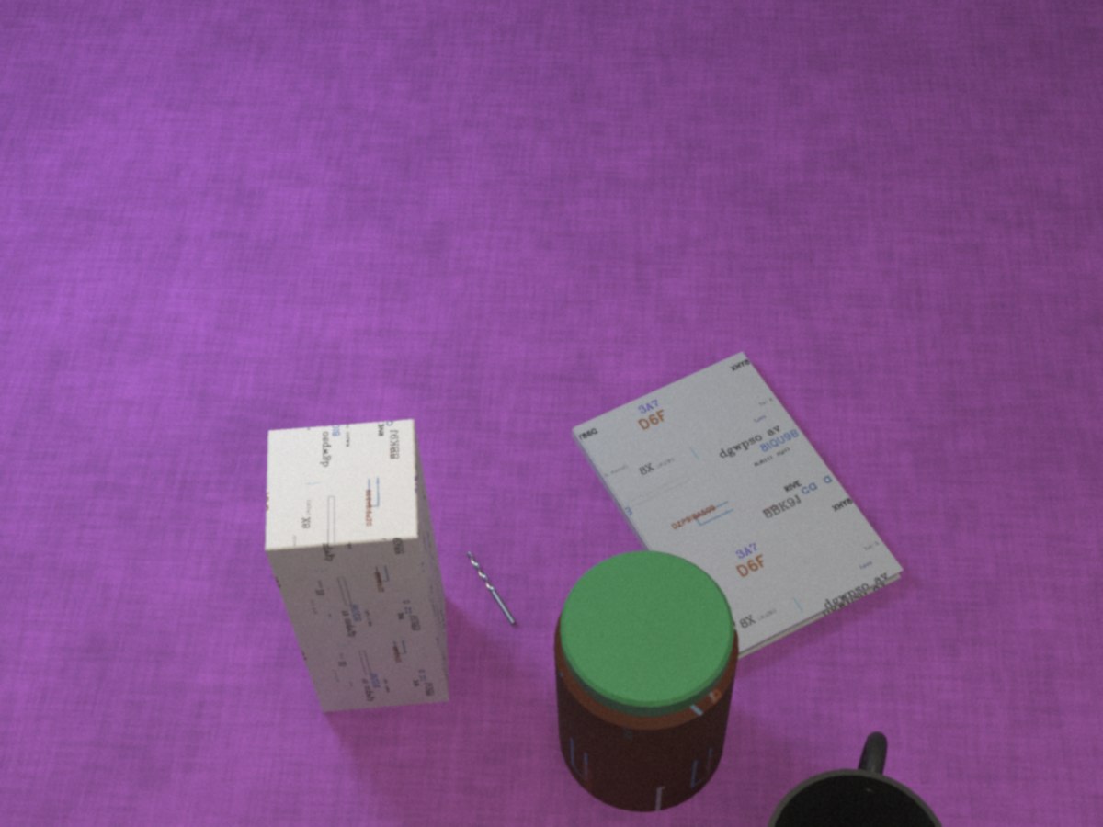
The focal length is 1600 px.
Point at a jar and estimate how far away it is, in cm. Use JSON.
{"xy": [644, 679], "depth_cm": 74.3}
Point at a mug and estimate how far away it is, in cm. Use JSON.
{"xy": [855, 797], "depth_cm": 77.5}
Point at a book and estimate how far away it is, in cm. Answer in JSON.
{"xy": [738, 499], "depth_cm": 94.2}
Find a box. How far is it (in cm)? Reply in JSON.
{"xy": [358, 562], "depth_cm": 74.8}
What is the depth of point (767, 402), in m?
0.980
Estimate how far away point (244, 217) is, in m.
1.089
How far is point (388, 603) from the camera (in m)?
0.784
